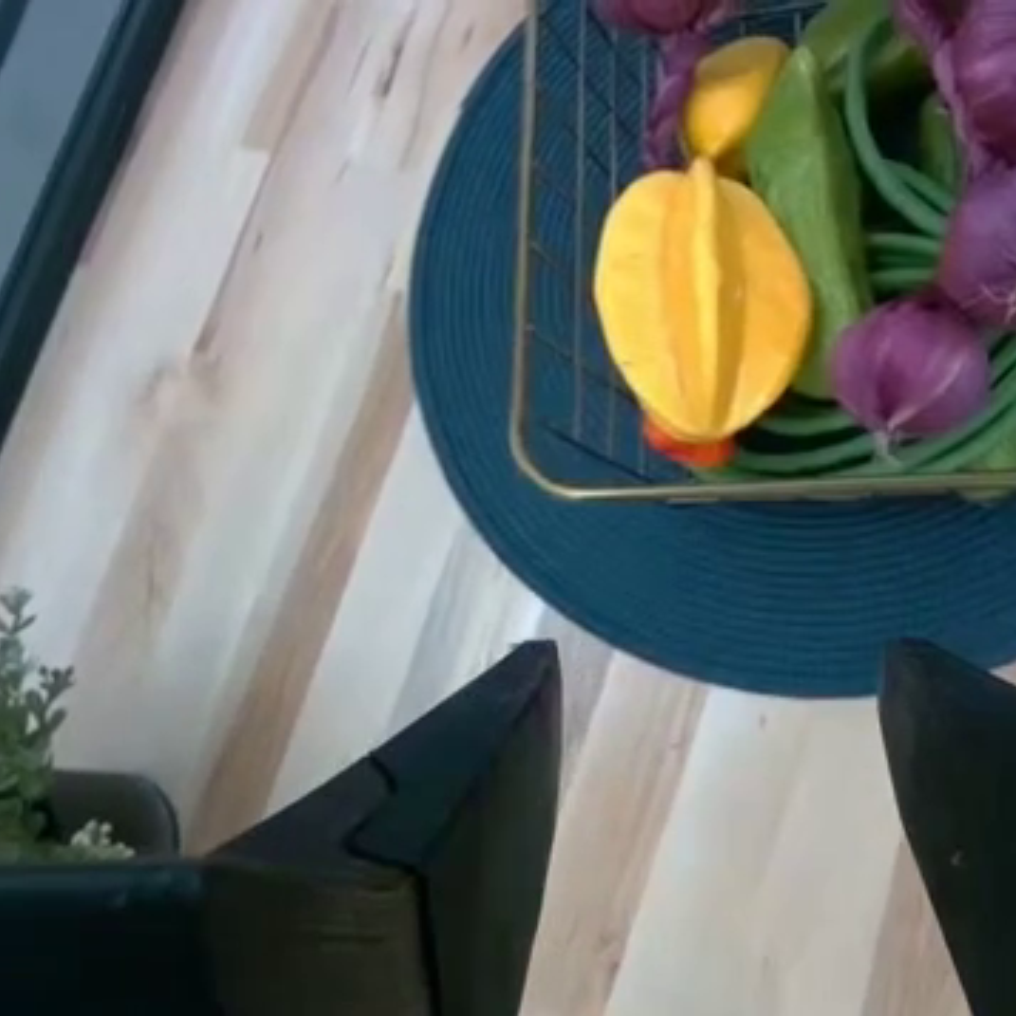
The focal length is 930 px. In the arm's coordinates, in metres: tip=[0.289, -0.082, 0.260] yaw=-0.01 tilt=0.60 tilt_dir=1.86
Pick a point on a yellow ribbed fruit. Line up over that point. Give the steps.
Yellow ribbed fruit: pixel (701, 300)
Going straight down, the gripper lands at: (801, 715)
Error right in the image ≈ -0.023 m
Error up in the image ≈ 0.132 m
Image right, in the arm's axes = (cos(yaw), sin(yaw)) = (cos(-0.01), sin(-0.01)) = (1.000, -0.010)
Image up, in the arm's axes = (-sin(yaw), cos(yaw)) = (0.010, 1.000)
Move = error right · image right + error up · image up = -0.023 · (1.000, -0.010) + 0.132 · (0.010, 1.000) = (-0.022, 0.132) m
Target = tip + move = (0.289, -0.082) + (-0.022, 0.132) = (0.267, 0.050) m
Length of the move = √((-0.022)² + 0.132²) = 0.134 m
Lined up to begin with (within 0.02 m)? 0.134 ≥ 0.02, so no
